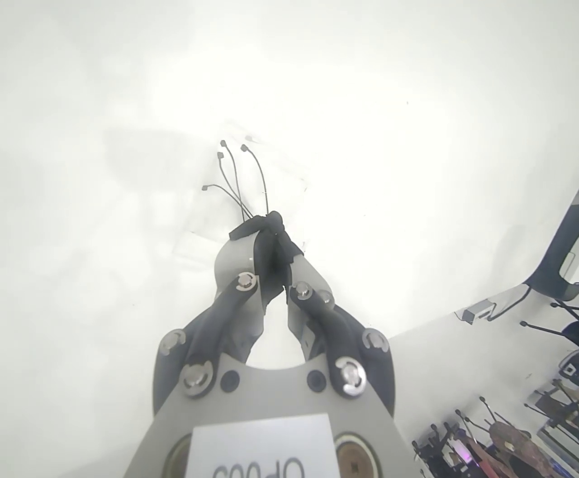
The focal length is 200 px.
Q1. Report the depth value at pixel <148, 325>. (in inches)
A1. 7.6 in

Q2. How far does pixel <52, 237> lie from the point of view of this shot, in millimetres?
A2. 145 mm

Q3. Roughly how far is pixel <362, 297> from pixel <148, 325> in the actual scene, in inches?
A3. 10.1 in

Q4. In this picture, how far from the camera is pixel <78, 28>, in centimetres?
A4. 11.4 cm

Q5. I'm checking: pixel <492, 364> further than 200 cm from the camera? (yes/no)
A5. yes

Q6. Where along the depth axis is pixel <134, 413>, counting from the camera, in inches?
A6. 8.9 in

